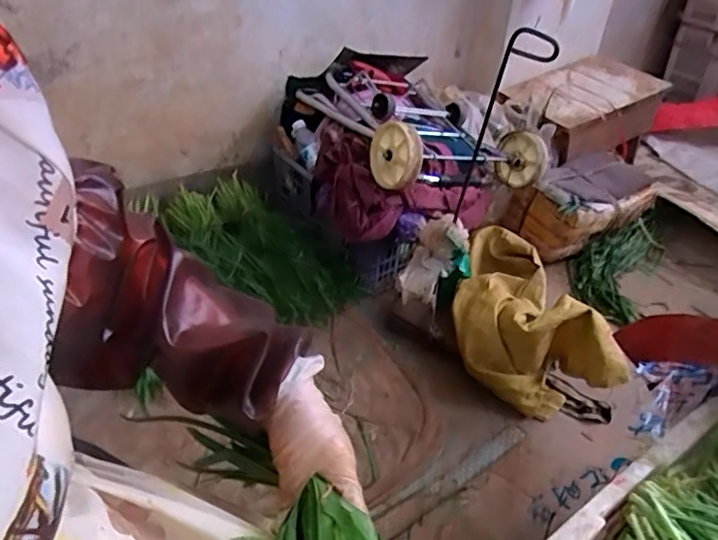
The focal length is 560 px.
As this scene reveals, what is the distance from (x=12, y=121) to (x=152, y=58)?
120.4cm

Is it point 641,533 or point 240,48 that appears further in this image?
point 240,48

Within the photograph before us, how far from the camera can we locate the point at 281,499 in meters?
0.405

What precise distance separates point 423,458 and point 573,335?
1.161ft

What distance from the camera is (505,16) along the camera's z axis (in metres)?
1.532

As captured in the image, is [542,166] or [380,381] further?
[542,166]

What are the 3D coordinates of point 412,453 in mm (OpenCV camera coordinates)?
(96, 325, 995)

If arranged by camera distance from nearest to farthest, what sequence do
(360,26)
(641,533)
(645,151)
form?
1. (641,533)
2. (360,26)
3. (645,151)

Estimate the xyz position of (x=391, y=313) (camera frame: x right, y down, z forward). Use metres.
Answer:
(0.073, 0.097, 1.252)

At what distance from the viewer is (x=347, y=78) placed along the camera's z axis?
4.510ft

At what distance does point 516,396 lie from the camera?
1046 millimetres

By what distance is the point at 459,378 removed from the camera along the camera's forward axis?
44.96 inches

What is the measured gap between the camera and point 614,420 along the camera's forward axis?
110.3 centimetres

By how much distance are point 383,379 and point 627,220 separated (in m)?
0.860

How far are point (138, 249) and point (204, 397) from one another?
11.8cm

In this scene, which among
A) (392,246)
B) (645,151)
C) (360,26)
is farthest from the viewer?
(645,151)

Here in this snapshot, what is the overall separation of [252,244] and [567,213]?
0.786 meters

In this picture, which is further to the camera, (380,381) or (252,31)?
(252,31)

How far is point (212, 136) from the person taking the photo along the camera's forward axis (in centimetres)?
144.6

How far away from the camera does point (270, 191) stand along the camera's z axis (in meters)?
1.459

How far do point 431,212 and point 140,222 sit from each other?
0.872m

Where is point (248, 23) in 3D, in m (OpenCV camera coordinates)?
(-0.263, -0.587, 1.334)

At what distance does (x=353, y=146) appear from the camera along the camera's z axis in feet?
3.954
